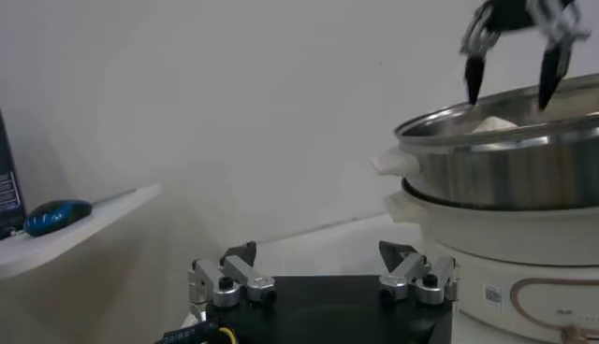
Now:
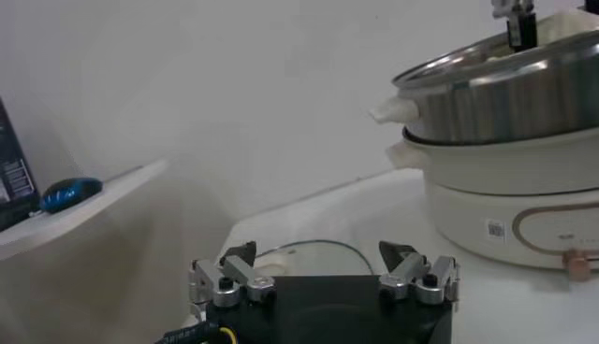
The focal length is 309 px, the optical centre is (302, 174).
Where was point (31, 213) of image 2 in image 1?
[13, 232]
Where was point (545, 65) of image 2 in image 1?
[547, 141]
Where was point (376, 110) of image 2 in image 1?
[377, 160]
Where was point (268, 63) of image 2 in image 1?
[272, 97]
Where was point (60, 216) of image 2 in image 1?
[45, 242]
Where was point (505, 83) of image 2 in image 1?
[507, 153]
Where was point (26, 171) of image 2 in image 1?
[15, 184]
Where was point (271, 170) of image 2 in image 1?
[266, 203]
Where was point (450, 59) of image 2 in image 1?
[451, 112]
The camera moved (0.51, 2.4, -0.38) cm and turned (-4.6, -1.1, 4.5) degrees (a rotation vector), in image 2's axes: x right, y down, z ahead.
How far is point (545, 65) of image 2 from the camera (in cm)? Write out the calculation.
Same point in image 1: (547, 141)
Lens distortion: small
Corrected for the turn = (547, 141) rotated by (4.6, 1.1, -4.5) degrees = (556, 95)
Parallax in y = 95 - 65 = 30 px
Pixels from centre = 95 - 174 = -79 px
Depth = (focal length * move down - pixels from centre * move ahead) / parallax = (309 * 2.4 - (-79) * (-0.38)) / 30 = (741.6 - 30.02) / 30 = 711.58 / 30 = 23.7 cm
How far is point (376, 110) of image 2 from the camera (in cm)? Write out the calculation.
Same point in image 1: (377, 160)
Lens distortion: small
Corrected for the turn = (377, 160) rotated by (4.6, 1.1, -4.5) degrees = (382, 129)
Parallax in y = 129 - 110 = 19 px
Pixels from centre = 129 - 174 = -45 px
Depth = (focal length * move down - pixels from centre * move ahead) / parallax = (309 * 2.4 - (-45) * (-0.38)) / 19 = (741.6 - 17.1) / 19 = 724.5 / 19 = 38.1 cm
